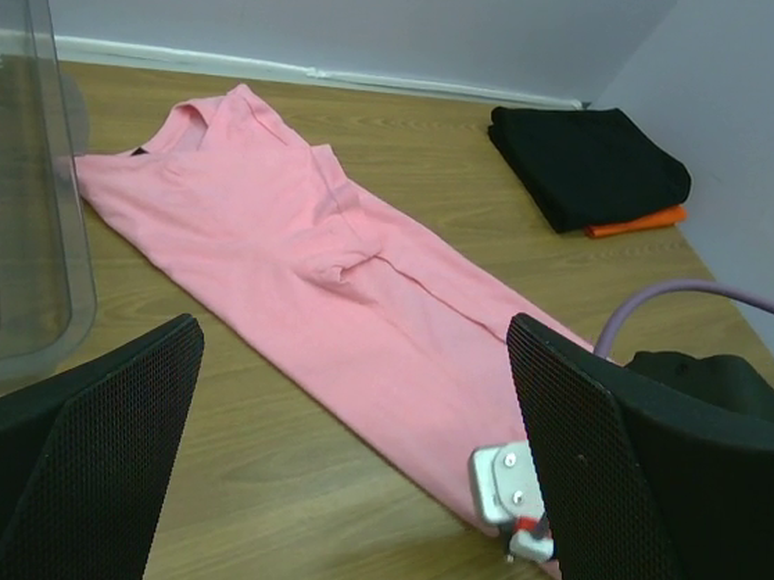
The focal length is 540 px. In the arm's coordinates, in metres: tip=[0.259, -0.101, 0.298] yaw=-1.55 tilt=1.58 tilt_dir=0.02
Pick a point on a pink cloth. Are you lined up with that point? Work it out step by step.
Pink cloth: at (357, 300)
Where the gripper would land if lowered vertically: (207, 543)
Error right in the picture ≈ 0.101 m
Error up in the picture ≈ 0.219 m
Picture right, in the arm's axes = (cos(yaw), sin(yaw)) = (cos(-1.55), sin(-1.55)) = (0.021, -1.000)
Picture up, in the arm's axes = (-sin(yaw), cos(yaw)) = (1.000, 0.021)
Move = error right * picture right + error up * picture up = 0.101 * (0.021, -1.000) + 0.219 * (1.000, 0.021) = (0.221, -0.096) m
Target = tip + move = (0.259, -0.101) + (0.221, -0.096) = (0.480, -0.197) m
Distance to move = sqrt(0.221^2 + (-0.096)^2) = 0.241 m
Lined up (within 0.02 m)? 0.241 >= 0.02, so no
